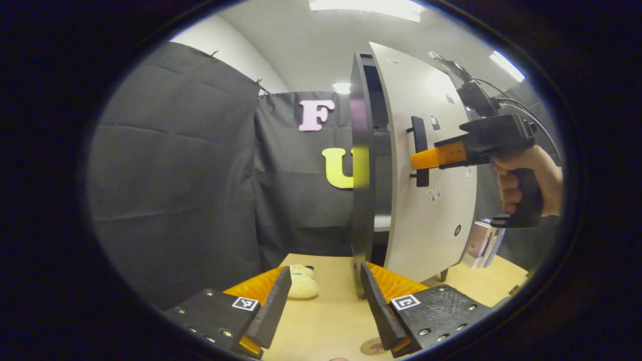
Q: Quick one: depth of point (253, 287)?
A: 8.2 cm
